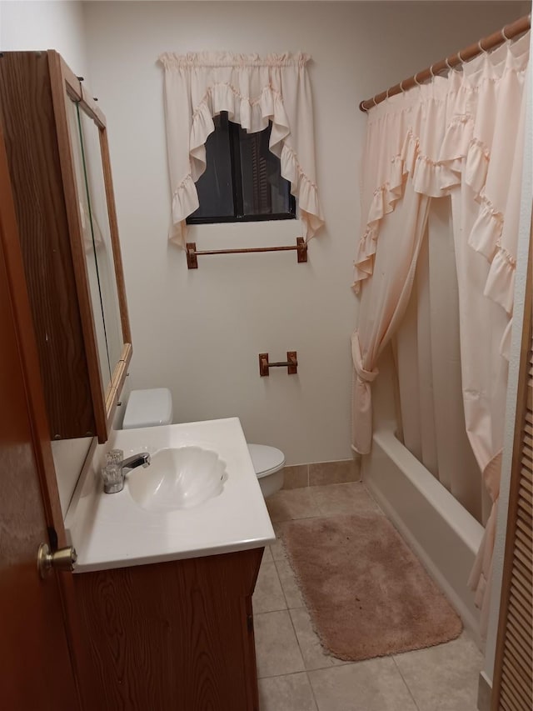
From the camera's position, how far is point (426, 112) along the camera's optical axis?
2174mm

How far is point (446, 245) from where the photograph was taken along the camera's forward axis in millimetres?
2254

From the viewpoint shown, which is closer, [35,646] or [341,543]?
[35,646]

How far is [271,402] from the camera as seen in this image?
3.13 m

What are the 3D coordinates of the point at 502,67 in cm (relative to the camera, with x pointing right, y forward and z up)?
(74, 176, 91)

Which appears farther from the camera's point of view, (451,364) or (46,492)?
(451,364)

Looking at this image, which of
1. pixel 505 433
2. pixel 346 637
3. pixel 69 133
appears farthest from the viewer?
pixel 346 637

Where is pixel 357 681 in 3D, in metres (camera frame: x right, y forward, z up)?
(0.32, 1.96, -1.14)

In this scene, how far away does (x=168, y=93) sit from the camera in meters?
2.62

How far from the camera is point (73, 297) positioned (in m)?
1.27

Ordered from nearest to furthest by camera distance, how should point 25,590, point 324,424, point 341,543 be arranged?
point 25,590 → point 341,543 → point 324,424

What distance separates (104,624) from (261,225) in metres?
2.04

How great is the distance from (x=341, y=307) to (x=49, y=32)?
1.86m

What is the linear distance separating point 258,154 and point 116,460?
6.07ft

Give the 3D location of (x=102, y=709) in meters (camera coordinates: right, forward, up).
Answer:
(-0.43, 1.45, -0.92)

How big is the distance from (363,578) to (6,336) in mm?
2045

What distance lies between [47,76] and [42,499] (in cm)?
86

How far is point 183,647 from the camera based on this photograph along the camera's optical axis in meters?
1.45

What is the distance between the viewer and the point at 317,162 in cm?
287

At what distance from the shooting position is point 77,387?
1.32 metres

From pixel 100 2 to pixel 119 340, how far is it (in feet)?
5.46

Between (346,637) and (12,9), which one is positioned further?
(346,637)

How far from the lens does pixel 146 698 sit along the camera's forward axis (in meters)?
1.47
